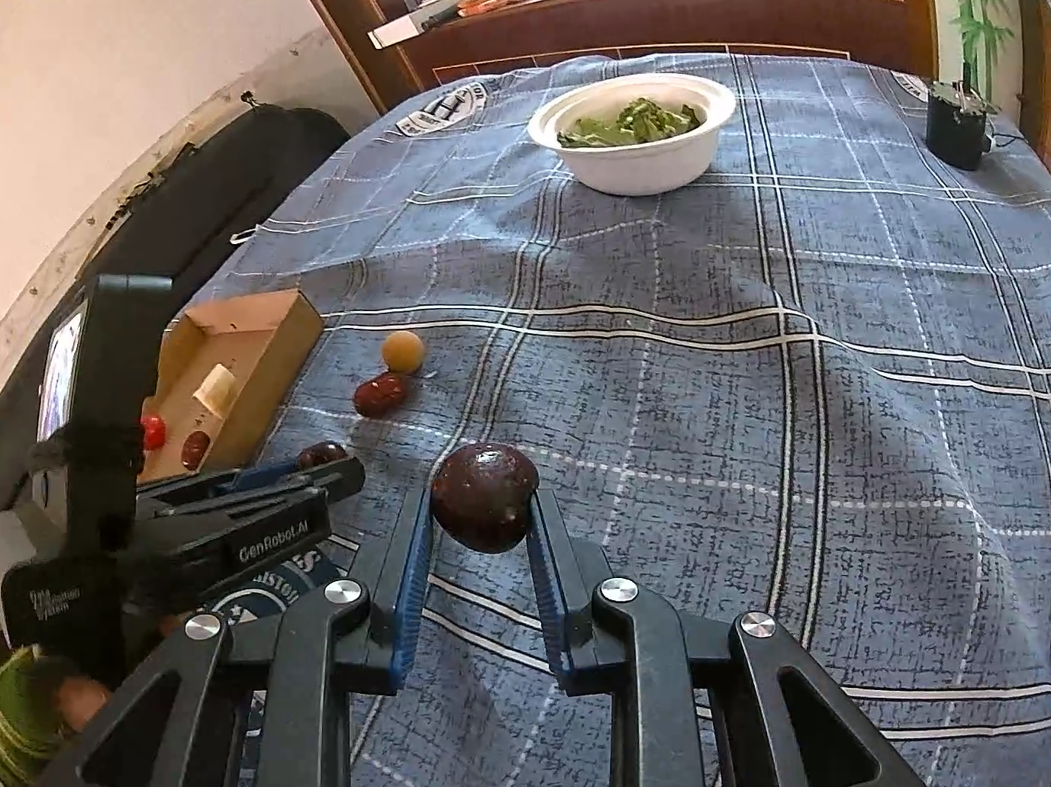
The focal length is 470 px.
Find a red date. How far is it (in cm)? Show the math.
Location: (380, 395)
Endpoints: (355, 408), (406, 382)
Span in pixels = sqrt((406 - 355)^2 + (408 - 382)^2) = 57 px
Actual span: about 3.3 cm
Depth = focal length * actual span / span in pixels = 470 * 3.3 / 57 = 27.2 cm
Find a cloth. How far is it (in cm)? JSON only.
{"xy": [791, 381], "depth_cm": 16.9}
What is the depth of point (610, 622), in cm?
7.3
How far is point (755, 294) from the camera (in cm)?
19.1
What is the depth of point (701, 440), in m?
0.18
